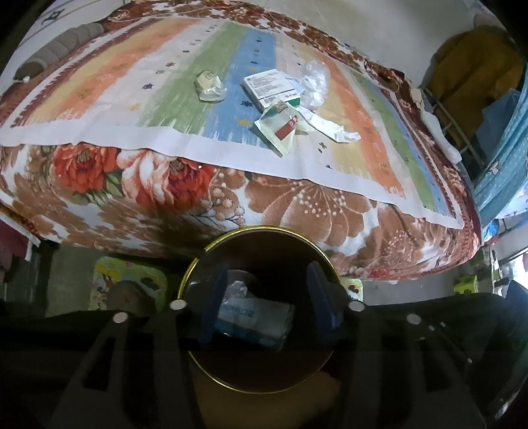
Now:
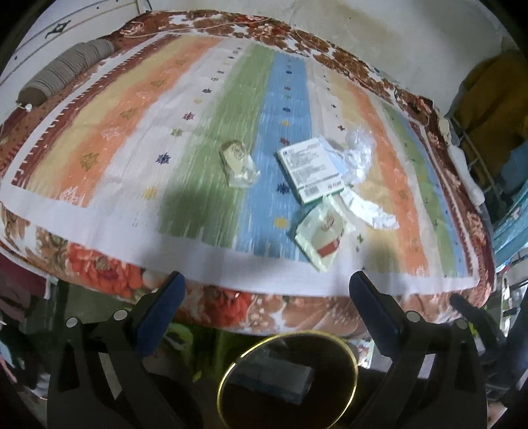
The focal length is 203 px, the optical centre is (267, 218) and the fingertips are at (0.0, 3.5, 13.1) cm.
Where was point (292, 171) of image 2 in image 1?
[254, 89]
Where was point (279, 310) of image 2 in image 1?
[242, 187]
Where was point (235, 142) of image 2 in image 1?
[206, 70]
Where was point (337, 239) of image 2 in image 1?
[292, 119]
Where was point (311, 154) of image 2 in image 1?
[270, 79]
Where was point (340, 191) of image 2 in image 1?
[296, 101]
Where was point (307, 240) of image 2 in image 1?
[265, 125]
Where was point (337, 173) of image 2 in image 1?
[293, 88]
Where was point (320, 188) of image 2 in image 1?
[278, 97]
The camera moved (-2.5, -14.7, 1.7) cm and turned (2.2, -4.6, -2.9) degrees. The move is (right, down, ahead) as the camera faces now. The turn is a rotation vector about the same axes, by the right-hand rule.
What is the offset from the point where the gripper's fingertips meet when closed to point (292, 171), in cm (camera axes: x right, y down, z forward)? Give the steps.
In image 1: (254, 89)
Lens distortion: too large to triangulate
Depth by eye ≈ 30.1 cm
Right of the camera ≈ 3.8 cm
Down from the camera ≈ -7.1 cm
Offset = (right, down, depth) − fingertips = (3.8, -7.1, 30.1) − (0.0, 3.5, 13.1) = (3.8, -10.6, 17.0) cm
Between the fingers? no
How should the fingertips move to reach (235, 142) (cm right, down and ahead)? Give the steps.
In image 1: (206, 70)
Lens distortion: too large to triangulate
Depth by eye ≈ 29.3 cm
Right of the camera ≈ -4.9 cm
Down from the camera ≈ -11.6 cm
Offset = (right, down, depth) − fingertips = (-4.9, -11.6, 29.3) − (0.0, 3.5, 13.1) = (-4.9, -15.1, 16.2) cm
Between the fingers? no
